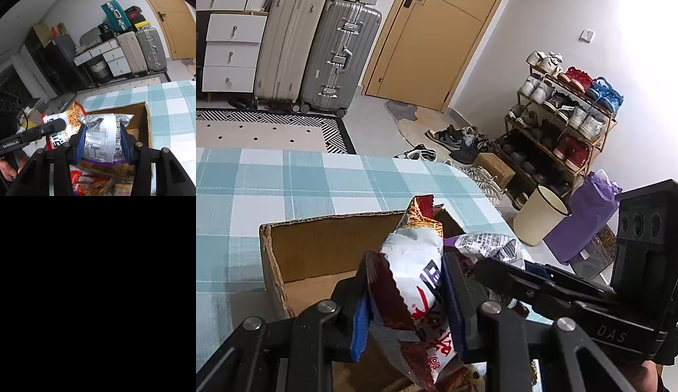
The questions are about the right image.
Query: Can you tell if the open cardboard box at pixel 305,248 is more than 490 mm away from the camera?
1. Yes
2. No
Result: 2. No
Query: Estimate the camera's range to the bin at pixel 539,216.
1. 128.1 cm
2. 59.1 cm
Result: 1. 128.1 cm
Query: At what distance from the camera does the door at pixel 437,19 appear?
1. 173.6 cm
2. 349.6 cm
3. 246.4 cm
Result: 1. 173.6 cm
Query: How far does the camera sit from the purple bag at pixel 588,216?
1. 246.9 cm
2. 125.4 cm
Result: 2. 125.4 cm
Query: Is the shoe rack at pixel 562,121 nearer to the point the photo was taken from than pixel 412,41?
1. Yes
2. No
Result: 1. Yes
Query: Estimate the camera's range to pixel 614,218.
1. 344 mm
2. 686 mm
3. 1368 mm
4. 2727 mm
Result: 3. 1368 mm
